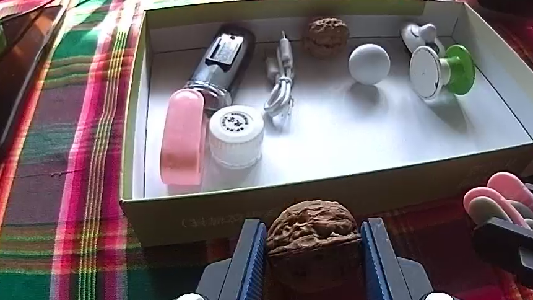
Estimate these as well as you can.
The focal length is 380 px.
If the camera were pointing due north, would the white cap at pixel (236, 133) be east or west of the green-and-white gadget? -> west
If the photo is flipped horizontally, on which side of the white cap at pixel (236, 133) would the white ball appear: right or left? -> left
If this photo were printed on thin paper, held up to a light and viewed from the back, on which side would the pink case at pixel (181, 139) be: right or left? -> right
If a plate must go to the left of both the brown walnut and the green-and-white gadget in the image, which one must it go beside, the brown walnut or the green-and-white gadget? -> the brown walnut
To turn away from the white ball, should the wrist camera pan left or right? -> left
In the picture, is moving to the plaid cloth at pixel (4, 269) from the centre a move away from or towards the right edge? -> away from
